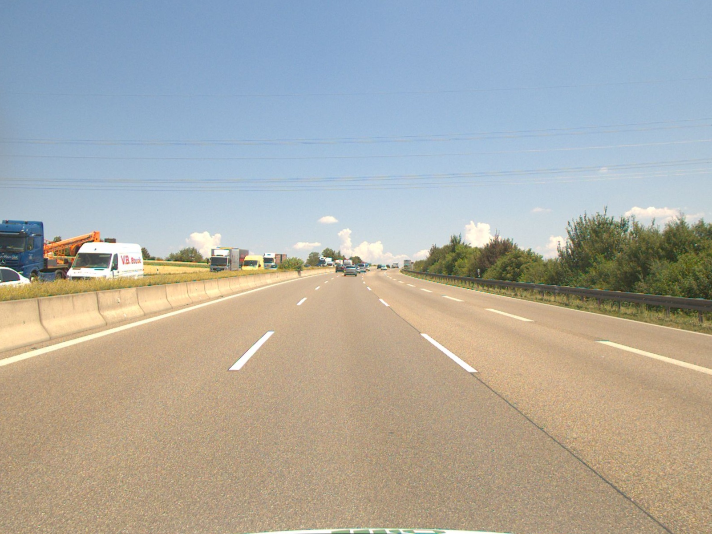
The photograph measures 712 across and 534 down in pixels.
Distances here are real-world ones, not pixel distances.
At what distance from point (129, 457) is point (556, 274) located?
1693 inches

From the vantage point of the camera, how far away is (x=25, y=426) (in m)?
6.78

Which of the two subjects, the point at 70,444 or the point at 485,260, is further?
the point at 485,260

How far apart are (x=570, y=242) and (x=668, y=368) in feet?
118

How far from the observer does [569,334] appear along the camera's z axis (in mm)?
17168

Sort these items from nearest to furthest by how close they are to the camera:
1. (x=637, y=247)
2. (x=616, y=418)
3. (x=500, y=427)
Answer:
1. (x=500, y=427)
2. (x=616, y=418)
3. (x=637, y=247)

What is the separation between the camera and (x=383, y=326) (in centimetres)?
1868

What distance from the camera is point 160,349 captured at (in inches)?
514

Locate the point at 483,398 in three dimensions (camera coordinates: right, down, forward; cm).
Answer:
(152, 149, 853)

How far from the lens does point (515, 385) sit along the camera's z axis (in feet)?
31.3

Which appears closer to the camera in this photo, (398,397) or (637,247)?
(398,397)

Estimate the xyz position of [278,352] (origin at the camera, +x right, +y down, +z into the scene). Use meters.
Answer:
(-1.39, 1.45, 12.81)

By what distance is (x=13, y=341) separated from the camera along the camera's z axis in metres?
12.6

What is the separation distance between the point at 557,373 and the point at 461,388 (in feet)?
7.05

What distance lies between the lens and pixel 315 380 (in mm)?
9806

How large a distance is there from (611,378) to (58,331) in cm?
1068

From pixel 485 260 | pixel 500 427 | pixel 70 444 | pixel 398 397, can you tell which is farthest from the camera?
pixel 485 260

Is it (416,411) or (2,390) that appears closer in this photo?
(416,411)

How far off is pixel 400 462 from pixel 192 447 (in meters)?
1.77

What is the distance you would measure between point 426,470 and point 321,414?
2.07 metres

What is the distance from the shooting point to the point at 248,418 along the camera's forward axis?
7230 millimetres

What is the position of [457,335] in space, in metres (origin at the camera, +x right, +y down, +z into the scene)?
(2.37, 1.52, 16.77)

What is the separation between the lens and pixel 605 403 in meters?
8.39
